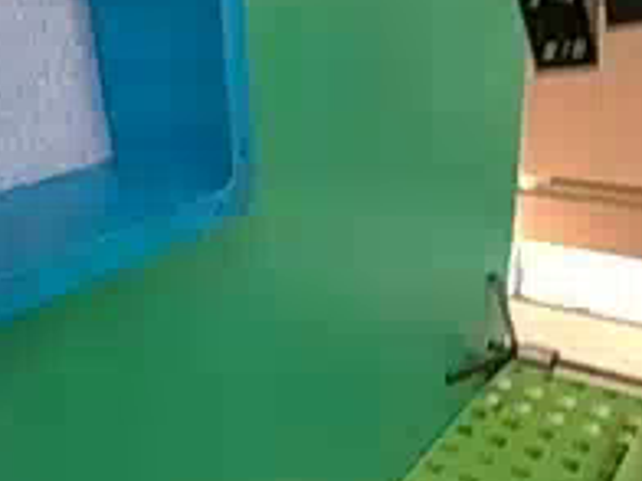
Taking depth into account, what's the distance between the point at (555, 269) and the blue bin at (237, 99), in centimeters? About 194.6cm.
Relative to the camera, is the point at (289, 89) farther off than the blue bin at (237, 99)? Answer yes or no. Yes.
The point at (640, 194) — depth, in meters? About 2.327m.
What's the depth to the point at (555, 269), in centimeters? About 216.5cm.
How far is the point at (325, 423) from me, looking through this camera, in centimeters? About 72.2cm.
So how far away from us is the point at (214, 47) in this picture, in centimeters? About 36.5cm.
